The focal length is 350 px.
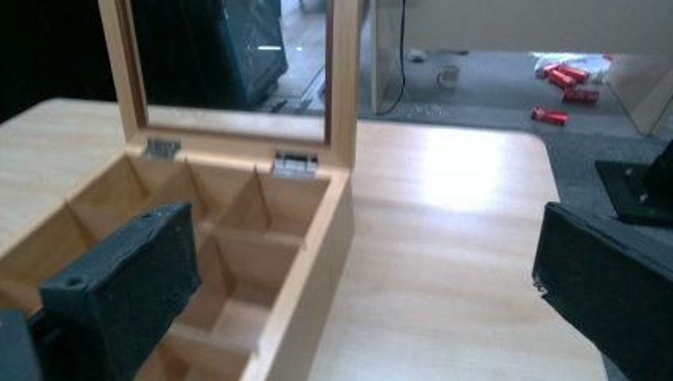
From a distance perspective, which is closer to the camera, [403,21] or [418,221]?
[418,221]

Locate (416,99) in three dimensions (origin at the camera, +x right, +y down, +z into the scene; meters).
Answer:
(0.439, -0.495, 1.847)

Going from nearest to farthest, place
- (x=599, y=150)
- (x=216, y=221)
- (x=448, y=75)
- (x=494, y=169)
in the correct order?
(x=216, y=221) < (x=494, y=169) < (x=599, y=150) < (x=448, y=75)

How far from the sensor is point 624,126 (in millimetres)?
1516

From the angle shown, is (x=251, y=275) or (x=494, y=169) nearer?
(x=251, y=275)

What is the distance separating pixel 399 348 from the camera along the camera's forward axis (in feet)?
0.797

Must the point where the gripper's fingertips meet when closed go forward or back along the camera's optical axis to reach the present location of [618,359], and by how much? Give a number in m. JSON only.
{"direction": "back", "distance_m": 0.045}

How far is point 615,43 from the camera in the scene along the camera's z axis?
130.8 centimetres

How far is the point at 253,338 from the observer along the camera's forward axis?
25.4 centimetres

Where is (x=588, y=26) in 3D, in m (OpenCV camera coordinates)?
(0.961, -0.628, 1.297)

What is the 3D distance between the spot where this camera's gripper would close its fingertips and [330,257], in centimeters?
14.4

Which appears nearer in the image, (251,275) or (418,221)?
(251,275)

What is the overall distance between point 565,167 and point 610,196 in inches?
7.59

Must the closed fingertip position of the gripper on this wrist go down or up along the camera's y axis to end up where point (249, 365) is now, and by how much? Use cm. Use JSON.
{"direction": "down", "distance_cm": 7.7}

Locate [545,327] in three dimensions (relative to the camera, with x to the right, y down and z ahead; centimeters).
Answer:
(15.0, 9.7, 24.3)

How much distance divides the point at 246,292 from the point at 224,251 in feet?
0.159

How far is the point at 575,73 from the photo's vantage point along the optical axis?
71.08 inches

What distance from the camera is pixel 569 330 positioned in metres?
0.240

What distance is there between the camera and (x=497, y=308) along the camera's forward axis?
25.7cm

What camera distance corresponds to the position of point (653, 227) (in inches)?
43.82

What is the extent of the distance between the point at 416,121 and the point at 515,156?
1352 mm

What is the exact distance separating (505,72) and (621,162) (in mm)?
903

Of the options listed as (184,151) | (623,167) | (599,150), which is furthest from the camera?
(599,150)

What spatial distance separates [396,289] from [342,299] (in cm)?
4.4

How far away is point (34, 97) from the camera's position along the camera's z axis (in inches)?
45.03

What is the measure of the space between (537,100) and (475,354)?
72.79 inches

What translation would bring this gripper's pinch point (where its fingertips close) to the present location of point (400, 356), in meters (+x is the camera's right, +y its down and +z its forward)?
(0.037, 0.107, 0.127)
